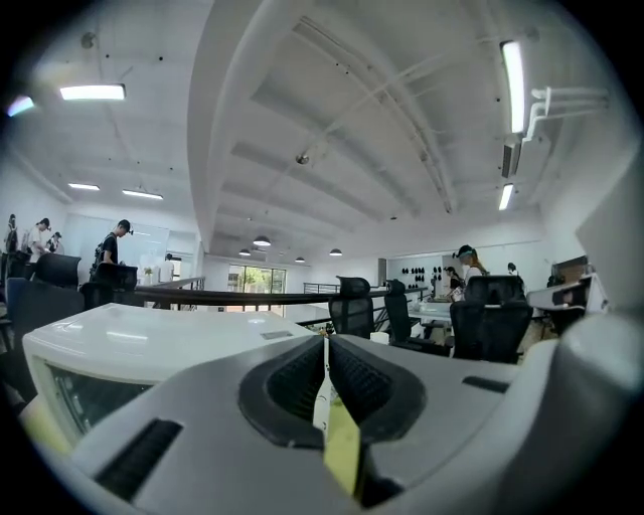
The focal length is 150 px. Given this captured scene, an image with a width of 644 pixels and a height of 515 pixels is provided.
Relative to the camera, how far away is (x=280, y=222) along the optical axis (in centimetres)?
523.7

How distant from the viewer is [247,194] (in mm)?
3831

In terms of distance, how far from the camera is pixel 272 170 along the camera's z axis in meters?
3.156

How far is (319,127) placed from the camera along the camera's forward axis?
7.027 feet

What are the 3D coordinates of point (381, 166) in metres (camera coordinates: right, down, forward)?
(1.285, -2.086, 2.973)

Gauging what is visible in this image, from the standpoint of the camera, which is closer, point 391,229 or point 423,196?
point 423,196

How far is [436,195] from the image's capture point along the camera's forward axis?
3557mm

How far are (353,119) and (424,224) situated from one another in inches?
164.87

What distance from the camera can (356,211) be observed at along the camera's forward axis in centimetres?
491.2

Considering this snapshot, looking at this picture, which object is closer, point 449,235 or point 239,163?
point 239,163

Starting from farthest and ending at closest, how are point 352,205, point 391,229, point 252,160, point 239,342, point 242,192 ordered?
1. point 391,229
2. point 352,205
3. point 242,192
4. point 252,160
5. point 239,342

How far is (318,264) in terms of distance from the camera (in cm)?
654.4

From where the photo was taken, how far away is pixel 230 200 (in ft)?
12.788

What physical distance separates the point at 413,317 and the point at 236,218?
213.01 inches

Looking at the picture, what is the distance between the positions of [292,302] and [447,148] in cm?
352.4

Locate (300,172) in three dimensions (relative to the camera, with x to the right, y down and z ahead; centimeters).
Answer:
(-55.8, -207.0, 329.8)

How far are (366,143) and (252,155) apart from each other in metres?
2.354
